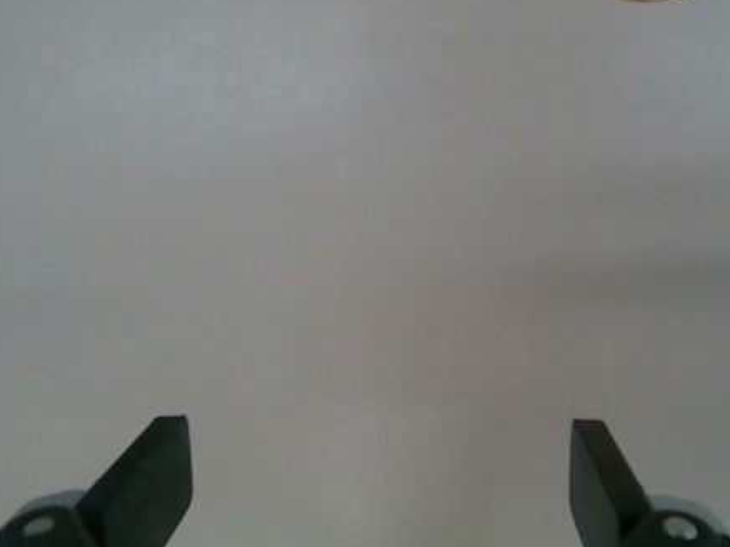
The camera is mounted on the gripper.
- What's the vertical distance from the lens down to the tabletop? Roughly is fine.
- 61 cm.
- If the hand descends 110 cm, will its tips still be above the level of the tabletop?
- No.
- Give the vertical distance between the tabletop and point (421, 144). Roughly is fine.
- 0 cm.
